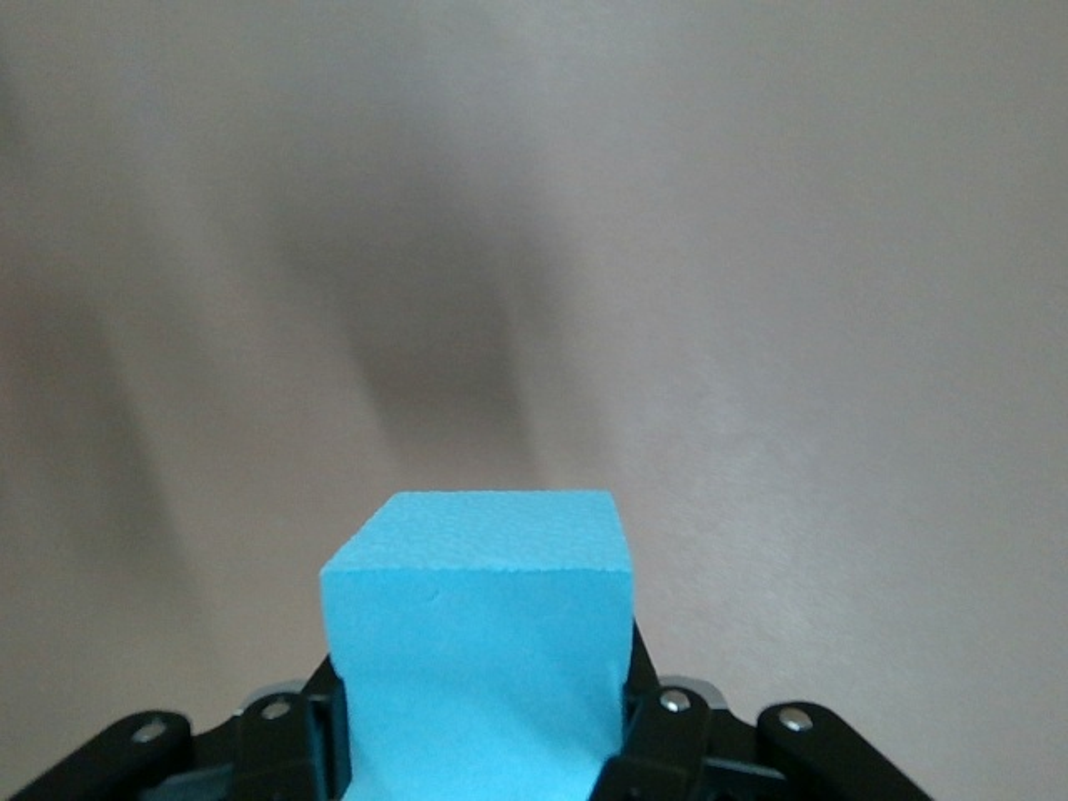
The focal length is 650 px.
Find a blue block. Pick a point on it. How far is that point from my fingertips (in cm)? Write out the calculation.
Where the fingertips would meet: at (495, 638), depth ≈ 16.4 cm
Blue block: at (479, 608), depth ≈ 11.5 cm
Ahead = object depth − fingertip depth = 11.5 − 16.4 = -4.9 cm
Right of the fingertips ≈ 0.0 cm
Down from the fingertips ≈ -2.3 cm
Straight-line distance = √(ahead² + right² + down²) = √((-4.9)² + 0.0² + (-2.3)²) = 5.4 cm
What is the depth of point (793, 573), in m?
0.302
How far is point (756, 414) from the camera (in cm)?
29.9
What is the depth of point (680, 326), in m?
0.299
